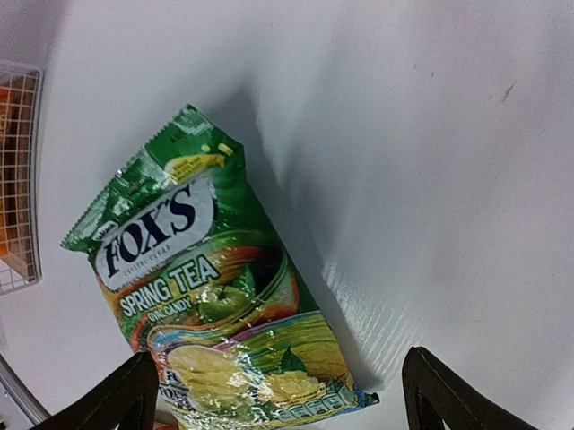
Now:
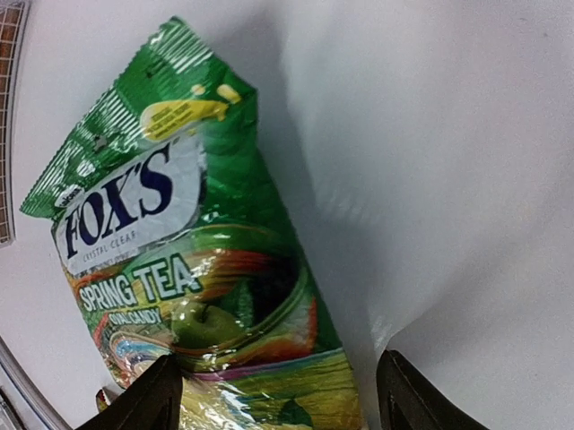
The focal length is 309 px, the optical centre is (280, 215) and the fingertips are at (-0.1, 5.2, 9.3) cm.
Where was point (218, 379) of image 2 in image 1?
[234, 344]
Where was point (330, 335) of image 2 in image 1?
[309, 300]
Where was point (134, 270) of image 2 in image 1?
[169, 272]
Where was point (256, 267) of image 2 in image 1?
[253, 255]
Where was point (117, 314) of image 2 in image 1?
[155, 311]
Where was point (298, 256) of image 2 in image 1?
[280, 246]
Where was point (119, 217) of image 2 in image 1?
[156, 237]
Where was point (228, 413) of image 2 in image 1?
[243, 372]
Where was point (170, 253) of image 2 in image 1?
[196, 255]
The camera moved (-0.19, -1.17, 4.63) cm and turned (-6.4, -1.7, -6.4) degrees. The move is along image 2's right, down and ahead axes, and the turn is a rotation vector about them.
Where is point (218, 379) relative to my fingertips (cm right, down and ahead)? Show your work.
In image 1: (234, 344)
Lens distortion: too large to triangulate
Estimated depth ≈ 8.4 cm
Right of the camera ≈ -1.9 cm
Down from the camera ≈ 5.0 cm
From the fingertips = (right, down, depth) − fingertips = (-1.9, 5.0, 8.4) − (-0.1, 5.2, 9.3) = (-1.8, -0.2, -0.9) cm
Between the fingers? yes
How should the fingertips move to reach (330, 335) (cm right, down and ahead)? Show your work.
In image 1: (309, 300)
Lens distortion: small
Without the rotation = (309, 300) rotated by (6.4, 1.7, 6.4) degrees = (310, 267)
Parallax in y = 267 − 335 = -68 px
Pixels from centre = 267 − 215 = 52 px
Depth = (focal length × move down − pixels from centre × move ahead) ÷ parallax = (309 × (-1.17) − 52 × 4.63) ÷ (-68) = (-361.53 − 240.76) ÷ (-68) = -602.29 ÷ (-68) = 8.9 cm
Right of the camera ≈ 1.5 cm
Down from the camera ≈ 3.7 cm
From the fingertips = (right, down, depth) − fingertips = (1.5, 3.7, 8.9) − (-0.1, 5.2, 9.3) = (1.6, -1.5, -0.4) cm
Between the fingers? maybe
